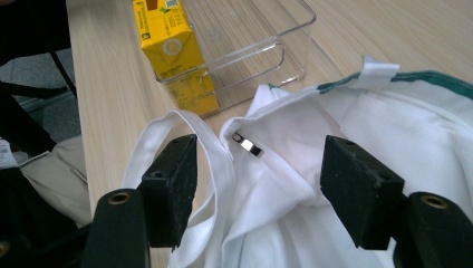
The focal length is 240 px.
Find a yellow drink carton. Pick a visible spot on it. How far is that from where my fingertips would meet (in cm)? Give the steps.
Where the fingertips would meet: at (255, 152), depth ≈ 11.2 cm
Yellow drink carton: at (170, 46), depth ≈ 18.4 cm
Ahead = object depth − fingertip depth = 18.4 − 11.2 = 7.2 cm
Right of the fingertips ≈ -5.9 cm
Down from the fingertips ≈ -7.6 cm
Straight-line distance = √(ahead² + right² + down²) = √(7.2² + (-5.9)² + (-7.6)²) = 12.0 cm
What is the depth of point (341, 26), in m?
0.308
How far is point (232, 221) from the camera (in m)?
0.189
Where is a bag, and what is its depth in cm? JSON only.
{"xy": [264, 223], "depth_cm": 17.9}
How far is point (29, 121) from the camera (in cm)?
48.5
